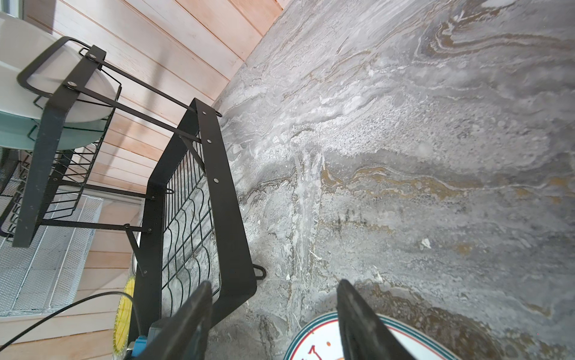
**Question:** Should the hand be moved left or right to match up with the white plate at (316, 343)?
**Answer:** right

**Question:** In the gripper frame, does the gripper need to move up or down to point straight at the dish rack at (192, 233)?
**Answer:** down

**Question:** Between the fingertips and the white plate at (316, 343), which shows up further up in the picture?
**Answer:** the fingertips

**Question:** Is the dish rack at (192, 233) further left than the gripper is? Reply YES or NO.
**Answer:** YES

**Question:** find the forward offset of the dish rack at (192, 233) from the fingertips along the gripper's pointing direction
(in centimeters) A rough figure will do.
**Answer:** 24 centimeters

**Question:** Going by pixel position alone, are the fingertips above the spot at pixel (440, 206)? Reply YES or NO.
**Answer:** NO

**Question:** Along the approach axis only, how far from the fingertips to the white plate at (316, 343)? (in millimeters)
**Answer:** 31 millimeters

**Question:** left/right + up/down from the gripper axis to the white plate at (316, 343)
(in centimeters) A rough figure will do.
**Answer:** 4 centimeters right, 11 centimeters down

